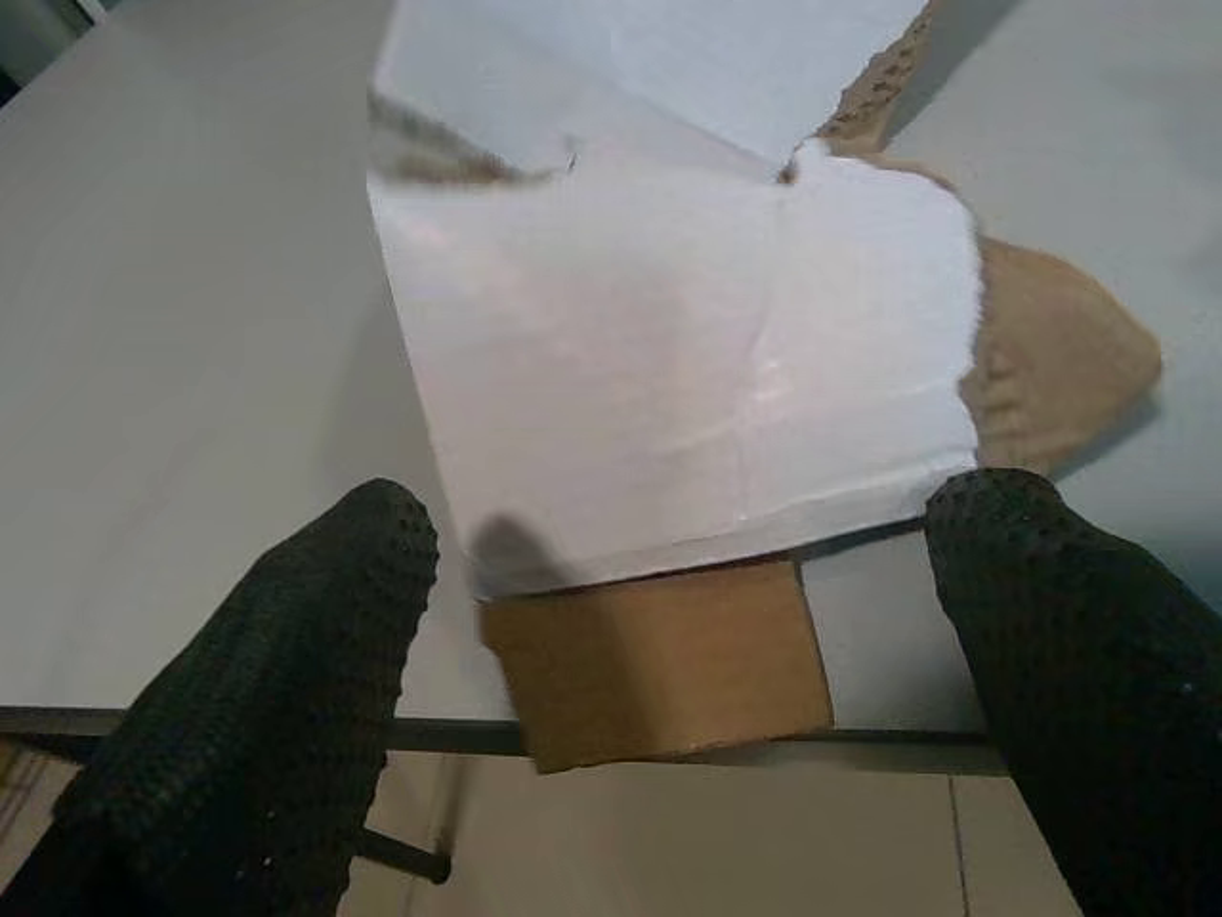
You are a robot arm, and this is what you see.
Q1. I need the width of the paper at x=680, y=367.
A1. I'd estimate 8.1 cm.

